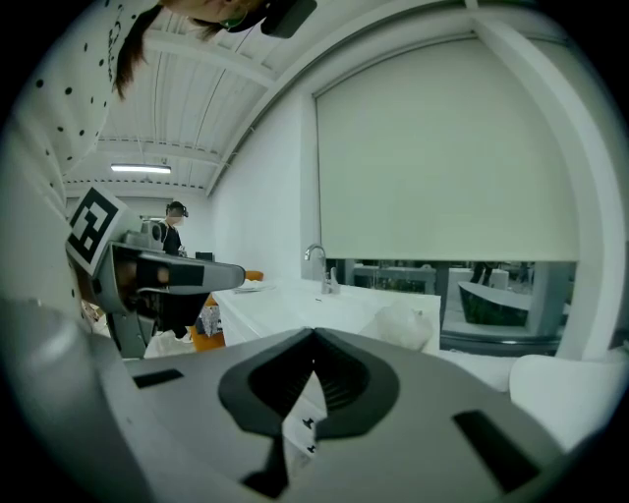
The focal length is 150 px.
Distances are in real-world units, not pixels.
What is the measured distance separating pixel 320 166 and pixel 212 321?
4.888 ft

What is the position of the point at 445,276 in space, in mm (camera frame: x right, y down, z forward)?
(652, 114, 603)

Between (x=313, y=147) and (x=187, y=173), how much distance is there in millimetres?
3344

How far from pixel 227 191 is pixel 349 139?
7.211 ft

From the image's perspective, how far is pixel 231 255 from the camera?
2.002 metres

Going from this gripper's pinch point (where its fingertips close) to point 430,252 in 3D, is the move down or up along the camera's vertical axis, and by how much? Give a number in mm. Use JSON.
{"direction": "up", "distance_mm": 58}

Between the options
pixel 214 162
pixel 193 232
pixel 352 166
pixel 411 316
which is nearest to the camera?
pixel 411 316

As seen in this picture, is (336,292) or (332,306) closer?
(332,306)

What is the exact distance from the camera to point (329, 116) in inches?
38.29

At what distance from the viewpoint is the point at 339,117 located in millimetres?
912

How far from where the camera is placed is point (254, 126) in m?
1.576

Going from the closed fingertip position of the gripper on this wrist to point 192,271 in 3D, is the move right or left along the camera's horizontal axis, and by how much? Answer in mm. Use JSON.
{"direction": "left", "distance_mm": 108}

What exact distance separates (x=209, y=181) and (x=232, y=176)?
5.222 feet

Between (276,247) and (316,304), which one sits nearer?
(316,304)

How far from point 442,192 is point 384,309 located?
638 millimetres

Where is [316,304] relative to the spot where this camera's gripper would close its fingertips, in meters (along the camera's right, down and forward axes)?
(0.011, 0.196, 0.607)

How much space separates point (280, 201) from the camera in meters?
1.126

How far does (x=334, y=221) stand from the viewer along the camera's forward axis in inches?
39.43

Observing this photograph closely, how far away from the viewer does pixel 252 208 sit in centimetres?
148.8

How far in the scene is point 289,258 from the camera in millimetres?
1062

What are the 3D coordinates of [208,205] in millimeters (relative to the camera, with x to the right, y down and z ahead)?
(-2833, -1273, 3329)

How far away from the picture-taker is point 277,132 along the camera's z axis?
1.185m

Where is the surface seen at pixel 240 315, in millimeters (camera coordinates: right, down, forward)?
(-256, 210, 449)

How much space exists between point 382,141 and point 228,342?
153.2 centimetres

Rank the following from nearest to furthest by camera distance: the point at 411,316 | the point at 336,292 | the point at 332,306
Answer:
the point at 411,316
the point at 332,306
the point at 336,292

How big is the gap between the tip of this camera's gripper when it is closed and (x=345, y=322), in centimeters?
49.7

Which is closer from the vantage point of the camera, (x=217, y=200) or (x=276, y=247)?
(x=276, y=247)
